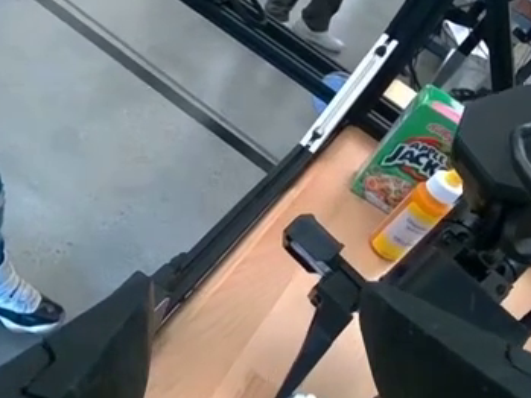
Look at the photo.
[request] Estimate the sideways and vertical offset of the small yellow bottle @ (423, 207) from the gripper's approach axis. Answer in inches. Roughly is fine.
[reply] Shift 7 inches to the right and 3 inches down.
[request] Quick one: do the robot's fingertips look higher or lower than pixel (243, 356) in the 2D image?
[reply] The robot's fingertips are higher in the 2D image.
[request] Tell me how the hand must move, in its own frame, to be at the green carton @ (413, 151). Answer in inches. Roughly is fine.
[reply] The TCP reaches the green carton @ (413, 151) after a tool-frame translation of 7 inches to the right, 2 inches down and 14 inches forward.
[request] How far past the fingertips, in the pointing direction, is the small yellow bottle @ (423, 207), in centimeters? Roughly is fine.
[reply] It's 30 centimeters.
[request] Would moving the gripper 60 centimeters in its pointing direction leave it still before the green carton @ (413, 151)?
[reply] No
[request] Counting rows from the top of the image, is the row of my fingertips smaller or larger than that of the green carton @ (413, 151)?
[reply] The row number is larger for the fingertips.
